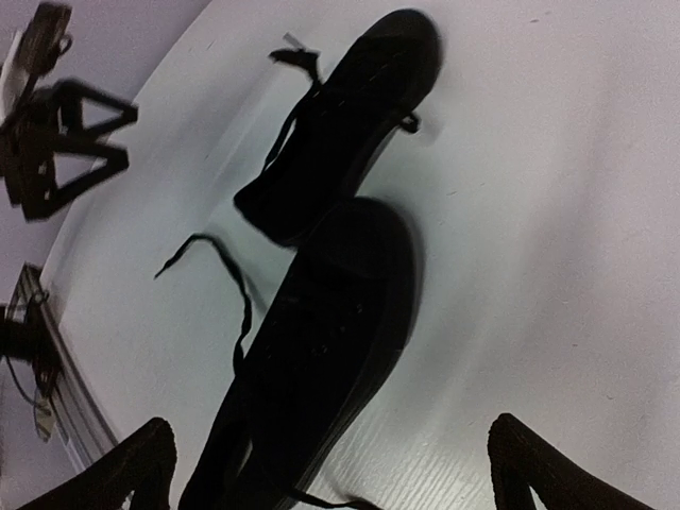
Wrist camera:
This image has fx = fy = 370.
Compute the depth of the spot at (629, 346) in camera coordinates.
A. 10 inches
B. 14 inches
C. 7 inches
D. 21 inches
=> C
Compute the depth of the spot at (545, 332) in camera coordinates.
A. 8 inches
B. 5 inches
=> A
Compute the depth of the spot at (628, 166) in camera coordinates.
A. 4 inches
B. 3 inches
C. 8 inches
D. 13 inches
=> C
Compute the depth of the spot at (138, 477) in camera coordinates.
A. 3 inches
B. 2 inches
=> A
